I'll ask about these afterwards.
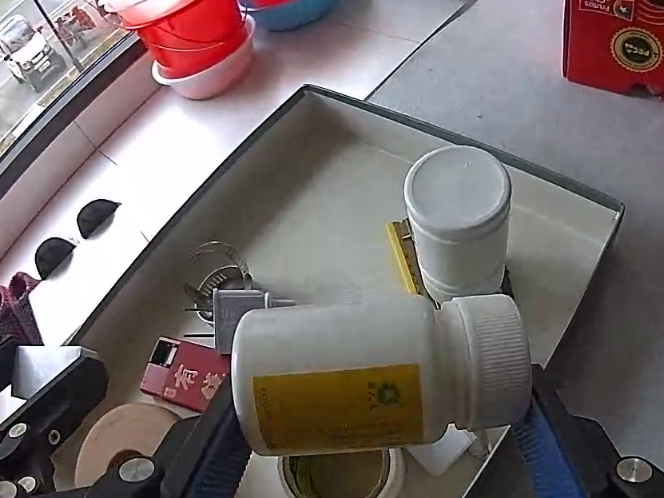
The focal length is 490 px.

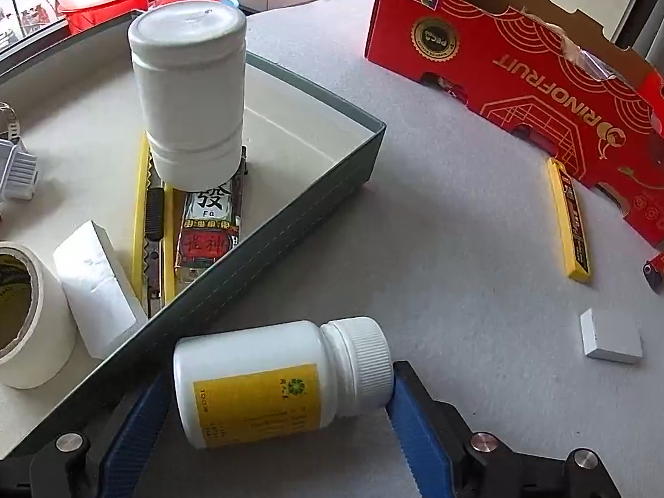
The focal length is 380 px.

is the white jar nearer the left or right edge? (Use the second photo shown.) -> left
